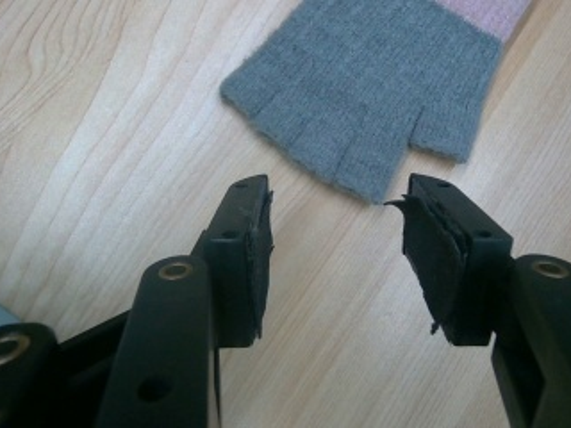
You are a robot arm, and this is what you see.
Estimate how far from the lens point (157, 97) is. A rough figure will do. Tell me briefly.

That's 19 centimetres.

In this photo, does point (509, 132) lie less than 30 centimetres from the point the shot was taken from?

Yes

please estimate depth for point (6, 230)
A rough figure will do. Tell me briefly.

Approximately 18 centimetres.

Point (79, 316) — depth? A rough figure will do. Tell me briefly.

17 centimetres or so.

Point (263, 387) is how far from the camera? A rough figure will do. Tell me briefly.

The camera is 17 centimetres from point (263, 387).

